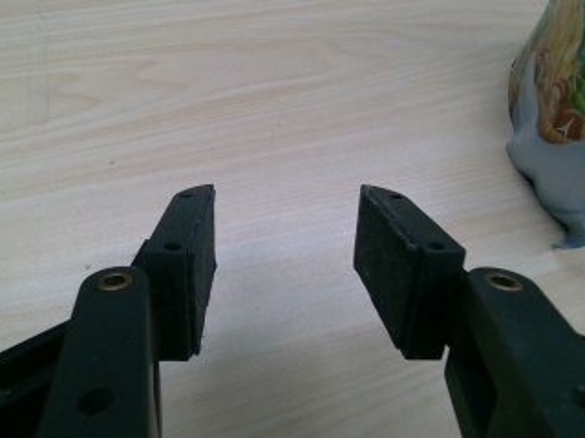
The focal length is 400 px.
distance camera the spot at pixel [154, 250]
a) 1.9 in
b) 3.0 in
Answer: b
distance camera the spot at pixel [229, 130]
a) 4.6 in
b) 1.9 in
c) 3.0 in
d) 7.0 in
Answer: d
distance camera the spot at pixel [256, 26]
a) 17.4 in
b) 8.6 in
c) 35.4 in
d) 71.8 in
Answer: b
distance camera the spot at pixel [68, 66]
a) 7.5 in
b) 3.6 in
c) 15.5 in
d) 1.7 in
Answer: a
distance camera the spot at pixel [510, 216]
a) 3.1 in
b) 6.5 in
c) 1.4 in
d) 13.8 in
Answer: b
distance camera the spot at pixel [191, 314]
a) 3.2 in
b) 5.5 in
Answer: a
